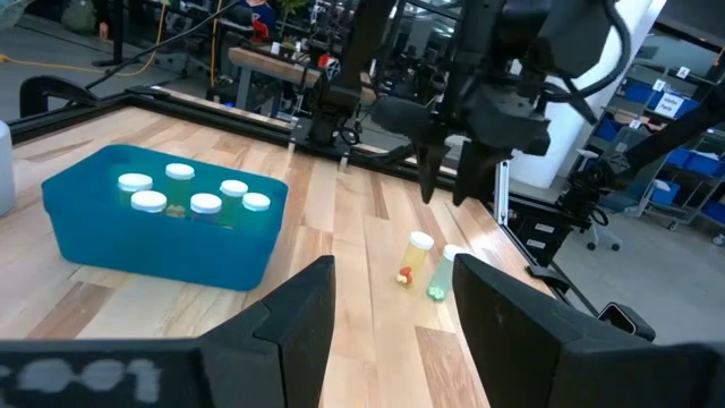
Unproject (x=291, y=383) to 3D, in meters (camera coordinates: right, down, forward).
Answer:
(-0.013, 0.031, 0.065)

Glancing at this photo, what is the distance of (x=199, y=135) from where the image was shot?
0.660 m

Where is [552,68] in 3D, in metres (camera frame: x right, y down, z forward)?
(0.146, -0.108, 0.284)

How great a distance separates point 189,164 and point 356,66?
35.2 cm

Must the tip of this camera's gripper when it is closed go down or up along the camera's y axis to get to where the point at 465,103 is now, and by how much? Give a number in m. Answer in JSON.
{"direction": "up", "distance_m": 0.117}

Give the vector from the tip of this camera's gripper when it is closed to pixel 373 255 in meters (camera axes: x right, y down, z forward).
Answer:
(0.000, 0.042, 0.360)

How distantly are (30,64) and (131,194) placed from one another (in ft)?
14.020

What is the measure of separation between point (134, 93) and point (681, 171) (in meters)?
5.509

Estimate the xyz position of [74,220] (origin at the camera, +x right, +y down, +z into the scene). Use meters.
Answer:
(-0.232, 0.010, 0.289)

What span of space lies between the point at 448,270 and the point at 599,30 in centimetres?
25.8

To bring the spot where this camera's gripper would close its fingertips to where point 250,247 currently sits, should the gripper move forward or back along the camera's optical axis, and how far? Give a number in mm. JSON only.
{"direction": "forward", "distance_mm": 202}

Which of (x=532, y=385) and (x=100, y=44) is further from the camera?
(x=100, y=44)

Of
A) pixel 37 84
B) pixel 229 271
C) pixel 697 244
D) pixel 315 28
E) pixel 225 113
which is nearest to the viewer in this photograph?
pixel 229 271

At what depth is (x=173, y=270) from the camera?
1.052ft

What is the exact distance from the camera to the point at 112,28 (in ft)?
14.552

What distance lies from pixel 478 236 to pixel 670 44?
540.8cm

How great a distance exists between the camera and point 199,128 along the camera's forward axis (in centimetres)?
69.5

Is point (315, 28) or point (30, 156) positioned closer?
point (30, 156)

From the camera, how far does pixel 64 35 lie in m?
4.366

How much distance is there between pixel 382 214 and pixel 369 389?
0.330 m

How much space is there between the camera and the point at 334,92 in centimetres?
67.7

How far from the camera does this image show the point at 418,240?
408 mm

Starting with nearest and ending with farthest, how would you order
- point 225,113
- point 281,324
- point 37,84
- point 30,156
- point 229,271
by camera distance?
1. point 281,324
2. point 229,271
3. point 30,156
4. point 37,84
5. point 225,113

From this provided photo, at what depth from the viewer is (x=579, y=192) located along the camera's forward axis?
33.15 inches

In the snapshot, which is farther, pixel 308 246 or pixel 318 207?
pixel 318 207

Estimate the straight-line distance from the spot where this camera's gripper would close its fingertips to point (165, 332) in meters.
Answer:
0.246

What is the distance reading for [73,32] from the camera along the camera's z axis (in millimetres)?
4486
